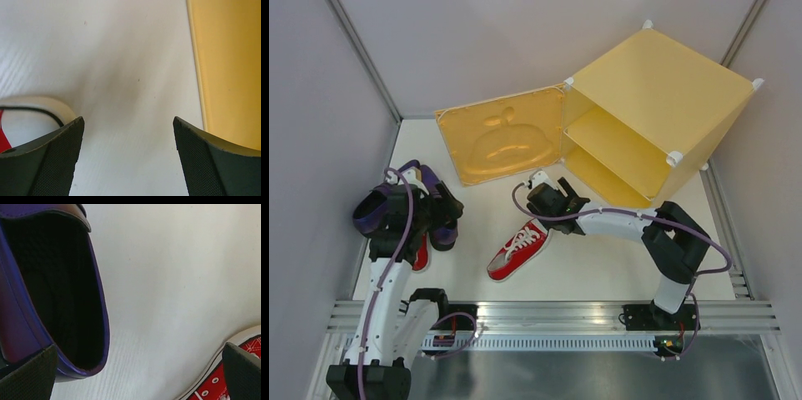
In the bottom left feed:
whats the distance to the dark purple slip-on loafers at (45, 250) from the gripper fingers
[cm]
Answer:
14.8
